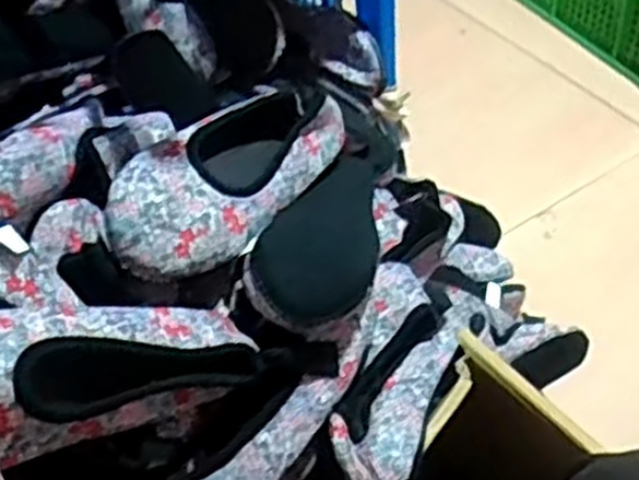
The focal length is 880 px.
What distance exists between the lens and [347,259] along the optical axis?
2.184ft

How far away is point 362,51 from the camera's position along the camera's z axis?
37.67 inches

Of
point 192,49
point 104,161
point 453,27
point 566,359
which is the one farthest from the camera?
point 453,27

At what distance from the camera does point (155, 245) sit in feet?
2.132

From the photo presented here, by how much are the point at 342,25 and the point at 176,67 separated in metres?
0.215

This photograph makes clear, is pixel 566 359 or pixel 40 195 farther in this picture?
pixel 566 359

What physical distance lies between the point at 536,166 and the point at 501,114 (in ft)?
0.382

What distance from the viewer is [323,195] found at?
762mm

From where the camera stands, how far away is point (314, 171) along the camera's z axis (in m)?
0.764

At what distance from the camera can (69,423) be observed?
558 millimetres

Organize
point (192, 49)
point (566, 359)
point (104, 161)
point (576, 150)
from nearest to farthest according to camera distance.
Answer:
point (104, 161) → point (566, 359) → point (192, 49) → point (576, 150)

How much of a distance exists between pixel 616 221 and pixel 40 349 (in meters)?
0.946

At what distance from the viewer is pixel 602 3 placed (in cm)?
154.4

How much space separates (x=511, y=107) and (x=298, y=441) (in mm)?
943

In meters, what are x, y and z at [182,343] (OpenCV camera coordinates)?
(-0.093, 0.071, 0.607)

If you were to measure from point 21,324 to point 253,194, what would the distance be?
0.216 meters

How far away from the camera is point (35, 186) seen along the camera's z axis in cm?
65.7

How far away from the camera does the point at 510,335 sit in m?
0.894

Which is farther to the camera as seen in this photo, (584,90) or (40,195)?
(584,90)

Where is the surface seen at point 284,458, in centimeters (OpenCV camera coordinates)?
(-2.5, 16.0, 63.8)

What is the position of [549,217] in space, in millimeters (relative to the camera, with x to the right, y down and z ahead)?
(336, -34, 1265)

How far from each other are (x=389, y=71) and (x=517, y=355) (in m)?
0.353

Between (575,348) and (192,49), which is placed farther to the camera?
(192,49)
